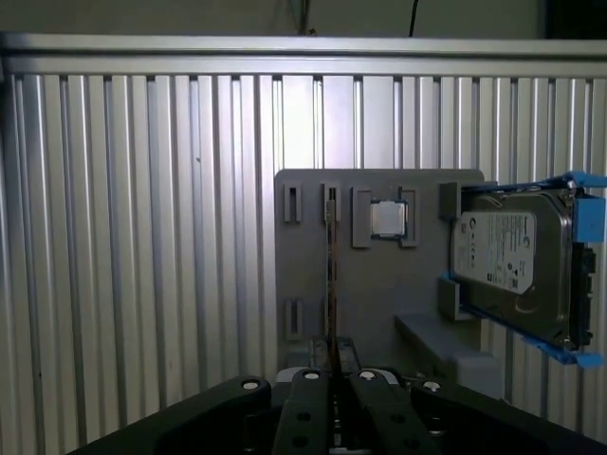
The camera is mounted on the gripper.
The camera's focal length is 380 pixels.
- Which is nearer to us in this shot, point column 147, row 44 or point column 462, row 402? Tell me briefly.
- Pretty sure it's point column 462, row 402.
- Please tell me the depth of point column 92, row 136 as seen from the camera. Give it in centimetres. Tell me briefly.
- Approximately 35.1 cm.
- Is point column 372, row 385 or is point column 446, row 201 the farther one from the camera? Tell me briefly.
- point column 446, row 201
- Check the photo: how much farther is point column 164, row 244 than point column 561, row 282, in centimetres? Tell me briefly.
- 13.1 cm.
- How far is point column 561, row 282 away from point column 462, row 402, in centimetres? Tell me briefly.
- approx 17.0 cm
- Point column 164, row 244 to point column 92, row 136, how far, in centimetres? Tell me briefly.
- Straight line: 12.1 cm.
